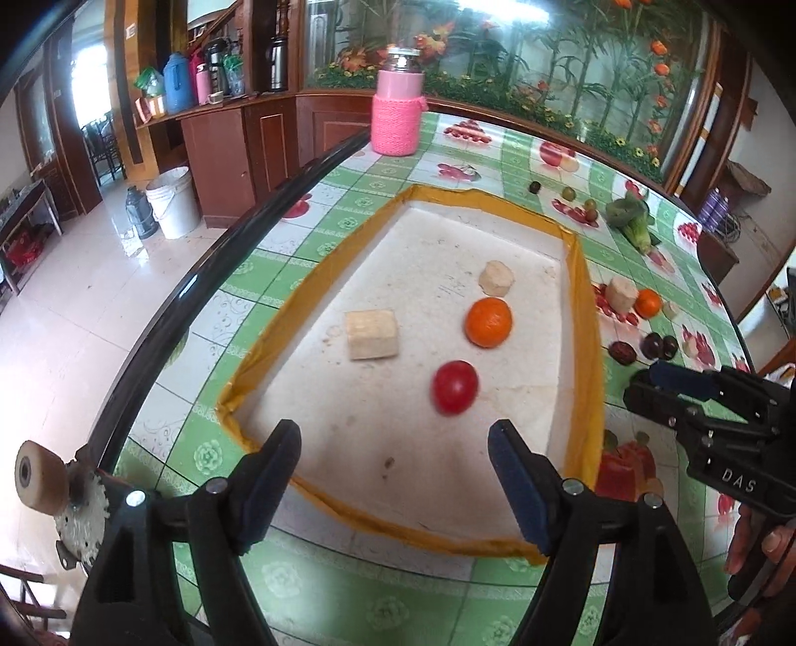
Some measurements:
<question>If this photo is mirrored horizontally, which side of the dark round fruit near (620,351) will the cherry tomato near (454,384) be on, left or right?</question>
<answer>right</answer>
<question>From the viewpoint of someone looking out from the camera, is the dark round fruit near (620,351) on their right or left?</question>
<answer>right</answer>
